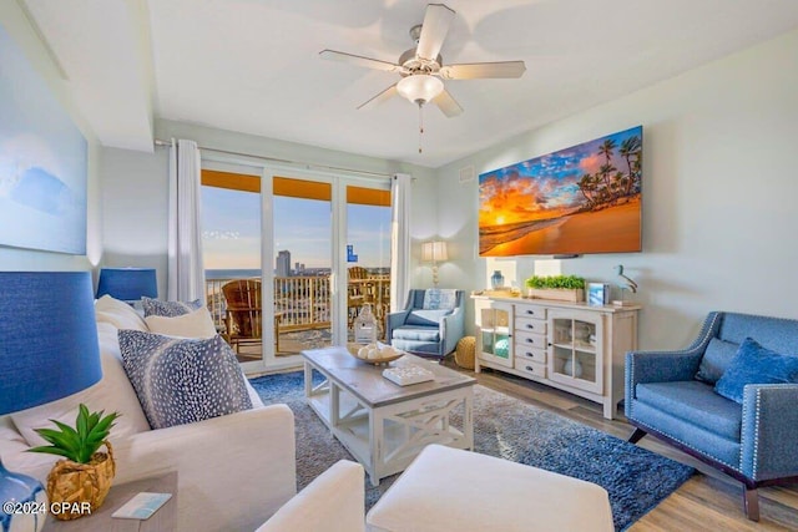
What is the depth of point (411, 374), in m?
2.127
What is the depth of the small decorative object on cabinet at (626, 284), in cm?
297.3
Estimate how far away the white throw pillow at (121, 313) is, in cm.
195.3
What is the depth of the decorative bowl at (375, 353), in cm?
247.9
